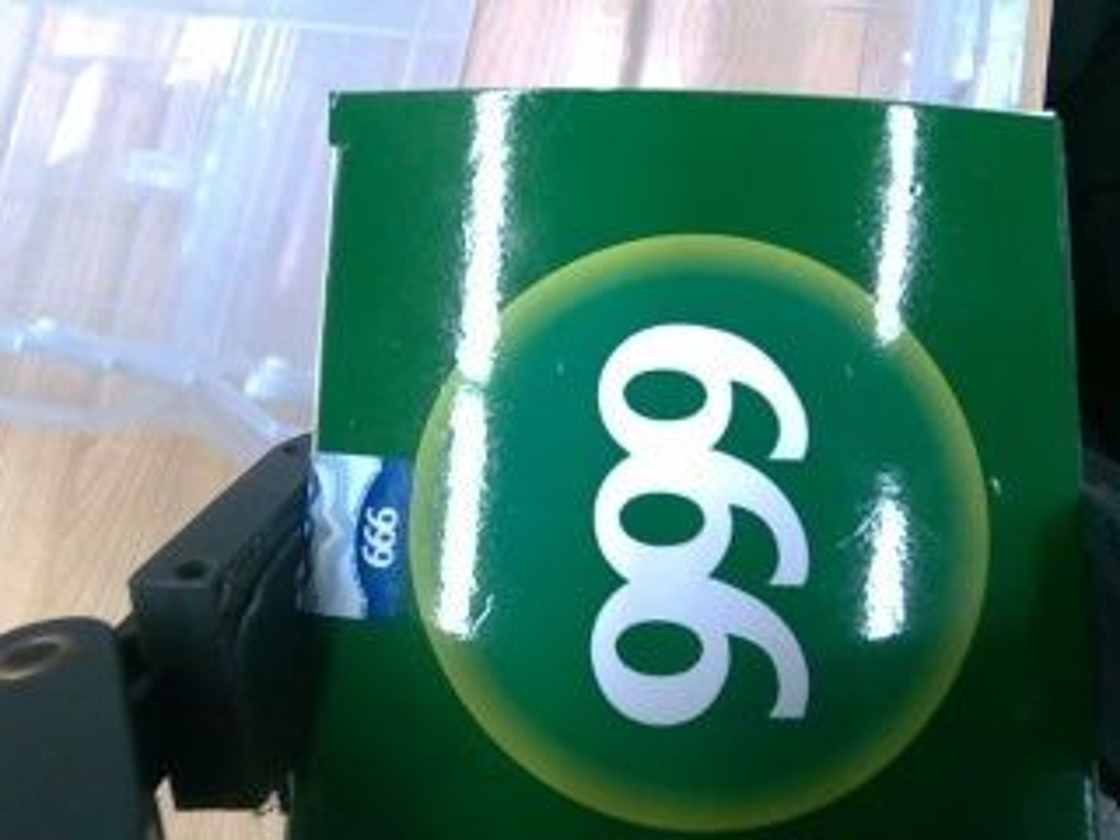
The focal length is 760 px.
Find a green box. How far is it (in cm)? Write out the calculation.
Location: (694, 596)
Edges: (316, 465), (1076, 465)
Size in the image = 1076 − 316 = 760 px
Actual size ≈ 7.4 cm
Depth = focal length × actual size / size in the image = 760 × 7.4 / 760 = 7.4 cm
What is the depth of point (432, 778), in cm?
7.3
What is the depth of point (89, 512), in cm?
31.0
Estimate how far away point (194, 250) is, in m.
0.316
